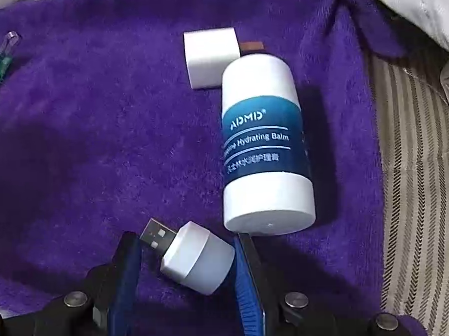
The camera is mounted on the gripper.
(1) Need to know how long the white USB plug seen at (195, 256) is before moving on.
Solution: From one end to the other, the white USB plug seen at (195, 256) is roughly 37 mm.
